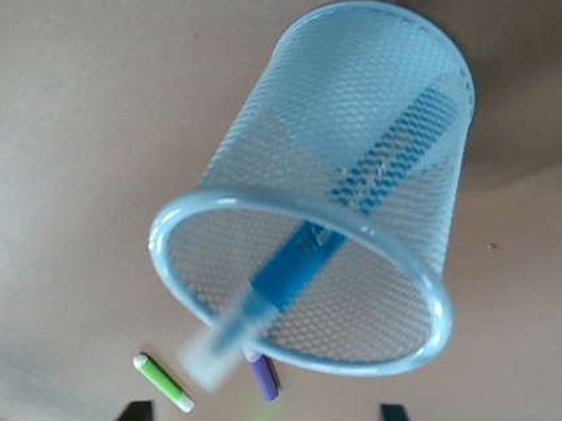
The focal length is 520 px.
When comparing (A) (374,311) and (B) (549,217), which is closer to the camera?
(A) (374,311)

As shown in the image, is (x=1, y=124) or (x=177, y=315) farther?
(x=177, y=315)

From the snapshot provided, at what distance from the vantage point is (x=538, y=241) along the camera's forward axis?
23.3 cm

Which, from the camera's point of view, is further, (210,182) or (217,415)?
(217,415)

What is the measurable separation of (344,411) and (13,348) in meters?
0.507

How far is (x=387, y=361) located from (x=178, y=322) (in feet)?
1.050

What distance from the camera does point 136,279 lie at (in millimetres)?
415

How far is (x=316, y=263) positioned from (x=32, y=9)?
17.6 centimetres

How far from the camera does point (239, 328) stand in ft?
0.535

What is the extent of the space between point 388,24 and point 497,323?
20.0 cm

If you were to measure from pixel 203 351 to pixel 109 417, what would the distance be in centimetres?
85.6

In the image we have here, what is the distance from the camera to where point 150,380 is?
0.634 m

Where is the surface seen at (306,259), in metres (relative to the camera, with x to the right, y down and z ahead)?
(0.008, 0.015, 0.158)

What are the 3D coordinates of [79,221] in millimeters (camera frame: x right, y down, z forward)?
(-143, 8, 370)

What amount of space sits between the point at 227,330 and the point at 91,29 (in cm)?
15.0

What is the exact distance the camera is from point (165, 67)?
0.763ft

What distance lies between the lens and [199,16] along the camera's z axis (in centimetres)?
20.6

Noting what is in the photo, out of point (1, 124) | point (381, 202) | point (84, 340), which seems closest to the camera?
point (381, 202)

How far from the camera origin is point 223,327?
167mm

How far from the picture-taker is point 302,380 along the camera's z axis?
466 millimetres

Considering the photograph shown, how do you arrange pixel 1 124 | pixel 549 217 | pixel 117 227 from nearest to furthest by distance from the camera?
pixel 549 217 → pixel 1 124 → pixel 117 227

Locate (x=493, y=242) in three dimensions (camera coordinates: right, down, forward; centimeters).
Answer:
(10.3, 1.6, 24.4)

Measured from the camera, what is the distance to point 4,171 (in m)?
0.354
